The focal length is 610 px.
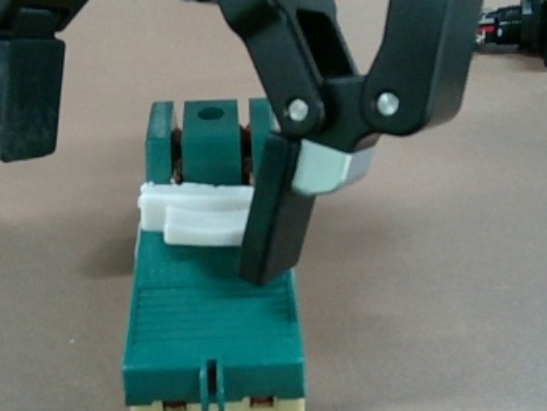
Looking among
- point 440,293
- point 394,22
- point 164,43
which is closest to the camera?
point 394,22

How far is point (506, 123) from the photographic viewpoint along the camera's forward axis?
0.30 m

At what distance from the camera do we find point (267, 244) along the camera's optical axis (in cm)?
14.5

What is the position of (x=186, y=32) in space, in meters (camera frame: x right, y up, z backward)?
(-0.056, 0.110, -0.393)

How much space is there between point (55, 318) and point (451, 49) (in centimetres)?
14.0

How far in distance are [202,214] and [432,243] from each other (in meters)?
0.10

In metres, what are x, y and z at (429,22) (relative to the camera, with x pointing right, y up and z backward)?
(0.029, 0.034, -0.116)

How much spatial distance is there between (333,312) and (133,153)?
0.13 m

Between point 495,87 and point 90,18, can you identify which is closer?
point 495,87

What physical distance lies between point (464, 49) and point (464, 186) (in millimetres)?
138

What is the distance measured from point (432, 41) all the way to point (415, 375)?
0.10 m

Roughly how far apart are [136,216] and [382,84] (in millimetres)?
136

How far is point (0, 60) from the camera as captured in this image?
169mm

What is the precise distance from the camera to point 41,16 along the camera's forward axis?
0.558 feet

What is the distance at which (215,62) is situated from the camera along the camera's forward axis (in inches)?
13.93

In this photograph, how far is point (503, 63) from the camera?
0.36 metres

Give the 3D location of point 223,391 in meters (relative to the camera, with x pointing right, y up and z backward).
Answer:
(-0.012, -0.043, -0.140)

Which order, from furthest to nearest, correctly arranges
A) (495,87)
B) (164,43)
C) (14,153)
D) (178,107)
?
(164,43), (495,87), (178,107), (14,153)

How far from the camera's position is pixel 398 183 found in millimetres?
255

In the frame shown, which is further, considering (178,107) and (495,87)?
(495,87)

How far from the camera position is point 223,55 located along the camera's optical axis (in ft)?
1.19

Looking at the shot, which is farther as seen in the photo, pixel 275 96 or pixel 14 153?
pixel 14 153

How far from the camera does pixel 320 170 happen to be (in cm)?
13.4
